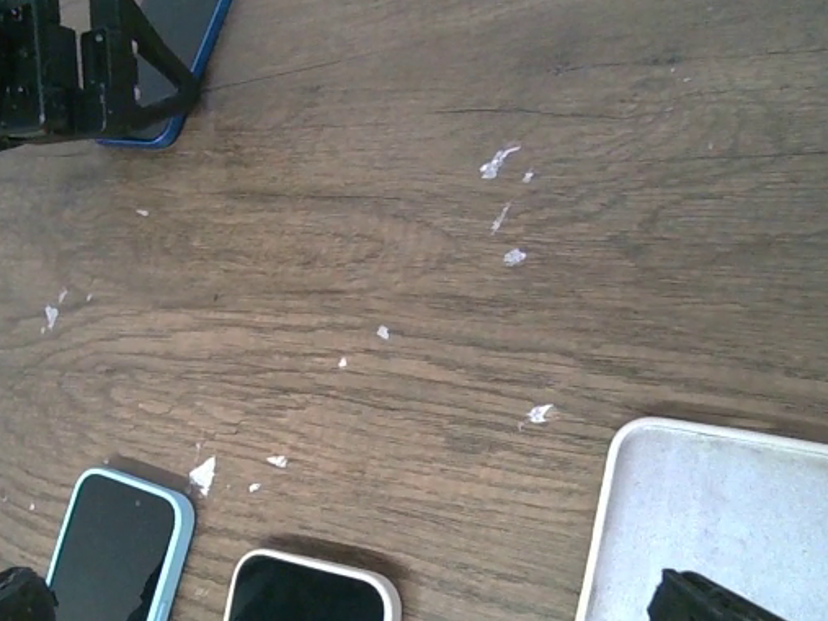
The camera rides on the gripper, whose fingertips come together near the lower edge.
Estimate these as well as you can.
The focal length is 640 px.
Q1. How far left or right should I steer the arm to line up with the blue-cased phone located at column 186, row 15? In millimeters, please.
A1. 102 mm left, roughly.

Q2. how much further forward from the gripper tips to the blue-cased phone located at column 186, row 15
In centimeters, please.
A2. 37.5 cm from the fingertips.

